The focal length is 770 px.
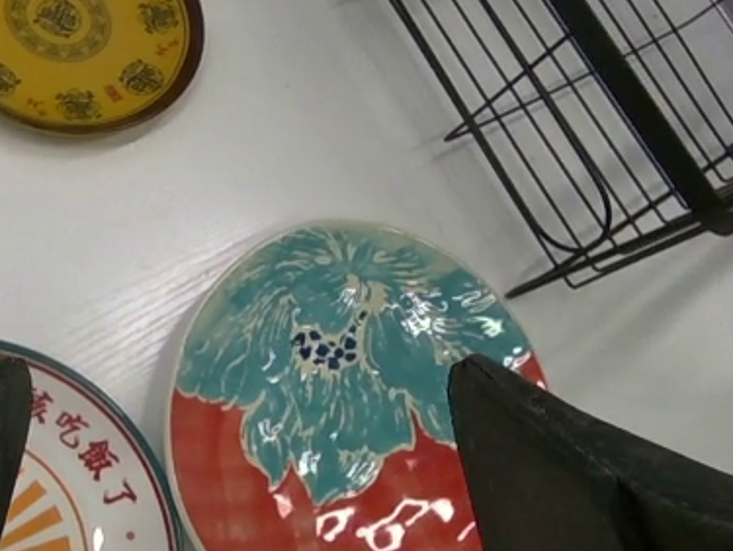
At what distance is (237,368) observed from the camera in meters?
0.360

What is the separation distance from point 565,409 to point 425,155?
0.377m

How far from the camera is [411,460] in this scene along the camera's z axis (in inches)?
15.51

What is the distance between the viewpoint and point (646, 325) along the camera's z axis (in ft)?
1.721

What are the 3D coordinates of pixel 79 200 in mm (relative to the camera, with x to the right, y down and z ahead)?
(-141, -37, 363)

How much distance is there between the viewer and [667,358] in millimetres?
524

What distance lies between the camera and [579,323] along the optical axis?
49.7 cm

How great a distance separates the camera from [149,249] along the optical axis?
1.222 ft

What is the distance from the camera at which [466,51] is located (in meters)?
0.526

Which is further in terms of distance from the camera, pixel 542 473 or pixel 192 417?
pixel 192 417

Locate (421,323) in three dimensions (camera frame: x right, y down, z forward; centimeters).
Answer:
(2.9, 2.6, 42.2)

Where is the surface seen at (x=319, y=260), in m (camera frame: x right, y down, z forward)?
(-0.025, -0.007, 0.395)

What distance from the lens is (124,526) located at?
0.315 meters

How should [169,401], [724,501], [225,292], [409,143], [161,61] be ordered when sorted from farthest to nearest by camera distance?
[409,143] → [161,61] → [225,292] → [169,401] → [724,501]

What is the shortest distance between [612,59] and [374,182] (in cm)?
15.3

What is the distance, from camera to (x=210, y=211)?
1.299ft

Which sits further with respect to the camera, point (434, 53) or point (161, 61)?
point (434, 53)

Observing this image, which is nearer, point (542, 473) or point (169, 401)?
point (542, 473)

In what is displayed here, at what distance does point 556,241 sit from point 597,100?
12.9cm

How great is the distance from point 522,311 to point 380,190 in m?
0.114

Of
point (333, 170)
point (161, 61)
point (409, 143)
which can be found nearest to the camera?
point (161, 61)

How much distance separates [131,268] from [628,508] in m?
0.317

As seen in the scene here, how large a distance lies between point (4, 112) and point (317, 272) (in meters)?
0.172
